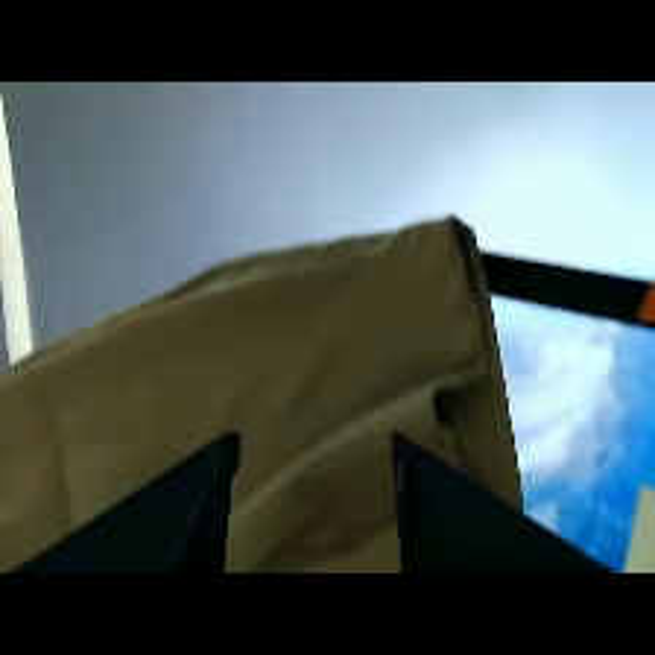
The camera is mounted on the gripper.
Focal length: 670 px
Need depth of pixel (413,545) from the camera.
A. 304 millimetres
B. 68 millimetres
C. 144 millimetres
C. 144 millimetres
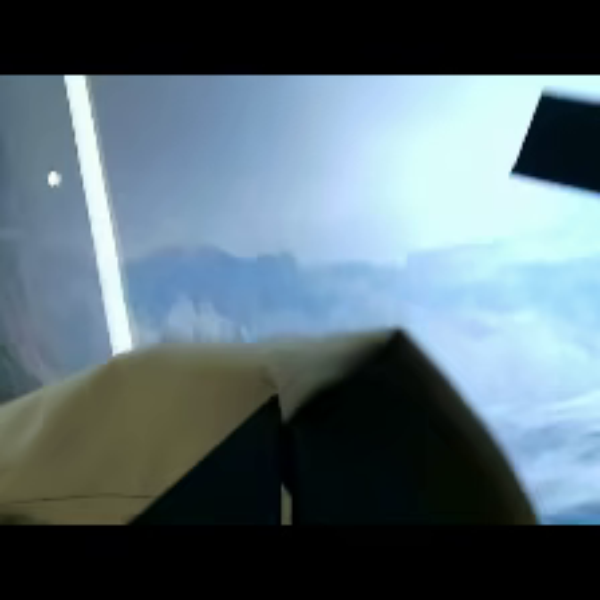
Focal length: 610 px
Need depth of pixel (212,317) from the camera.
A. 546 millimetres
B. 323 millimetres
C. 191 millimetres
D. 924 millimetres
B. 323 millimetres
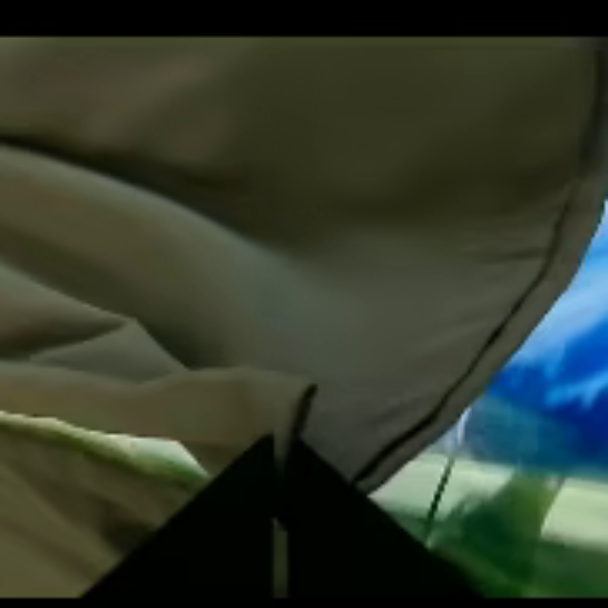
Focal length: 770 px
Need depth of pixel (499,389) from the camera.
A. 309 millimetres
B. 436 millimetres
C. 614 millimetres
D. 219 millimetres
A. 309 millimetres
